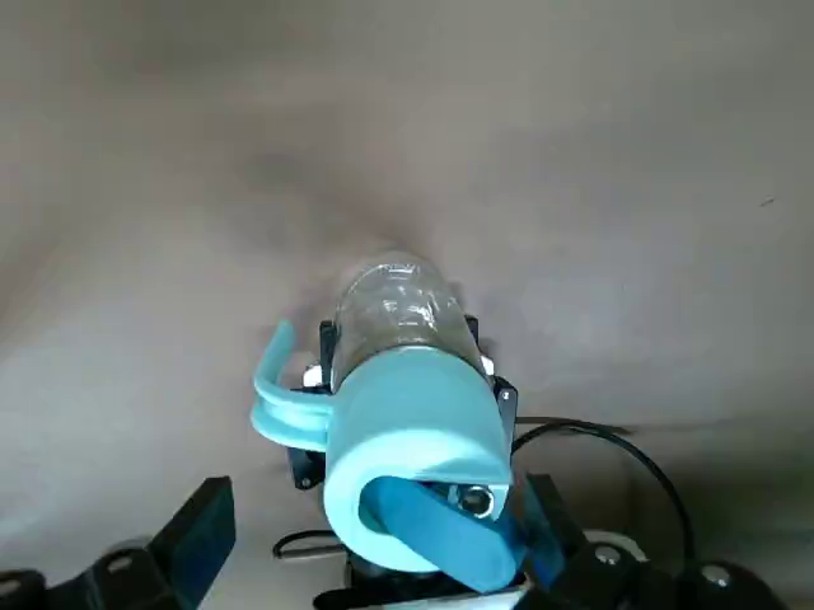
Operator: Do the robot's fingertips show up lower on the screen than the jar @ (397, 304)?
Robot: Yes
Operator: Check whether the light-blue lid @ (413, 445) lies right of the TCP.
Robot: Yes
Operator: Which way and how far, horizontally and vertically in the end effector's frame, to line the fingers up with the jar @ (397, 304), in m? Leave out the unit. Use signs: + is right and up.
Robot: 0.003, 0.047
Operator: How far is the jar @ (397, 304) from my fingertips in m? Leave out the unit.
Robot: 0.091
